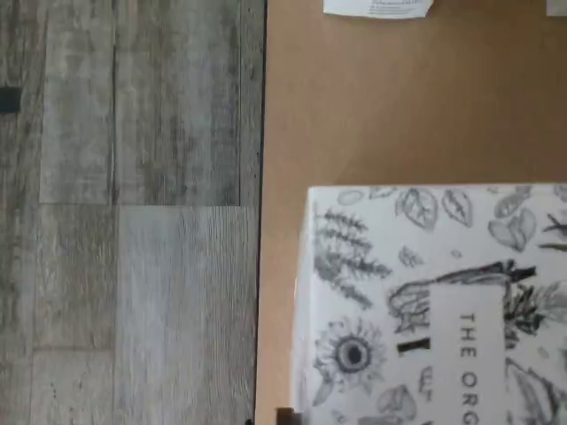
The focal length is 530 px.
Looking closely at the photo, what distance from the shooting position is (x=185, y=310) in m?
0.36

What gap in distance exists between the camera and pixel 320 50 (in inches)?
11.88

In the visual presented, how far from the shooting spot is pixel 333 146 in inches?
11.72

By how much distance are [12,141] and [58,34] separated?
8.0cm

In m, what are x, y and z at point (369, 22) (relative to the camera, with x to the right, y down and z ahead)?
(0.044, -0.112, 0.303)

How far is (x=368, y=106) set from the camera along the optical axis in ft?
0.98

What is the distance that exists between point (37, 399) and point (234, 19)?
290 mm

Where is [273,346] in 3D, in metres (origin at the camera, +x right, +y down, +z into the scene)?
(-0.010, 0.068, 0.291)

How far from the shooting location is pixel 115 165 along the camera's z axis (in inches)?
14.47

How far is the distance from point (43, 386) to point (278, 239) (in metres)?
0.19

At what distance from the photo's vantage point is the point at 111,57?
1.224ft

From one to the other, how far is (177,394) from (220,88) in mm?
211

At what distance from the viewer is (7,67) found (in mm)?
370

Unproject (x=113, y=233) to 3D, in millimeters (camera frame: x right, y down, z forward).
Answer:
(-120, 8, 364)

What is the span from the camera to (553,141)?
30.0 cm

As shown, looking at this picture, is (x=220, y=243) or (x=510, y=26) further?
(x=220, y=243)

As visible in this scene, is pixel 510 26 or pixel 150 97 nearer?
pixel 510 26

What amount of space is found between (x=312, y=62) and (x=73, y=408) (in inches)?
10.56

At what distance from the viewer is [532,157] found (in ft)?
0.98

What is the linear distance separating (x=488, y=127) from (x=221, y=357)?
0.727ft
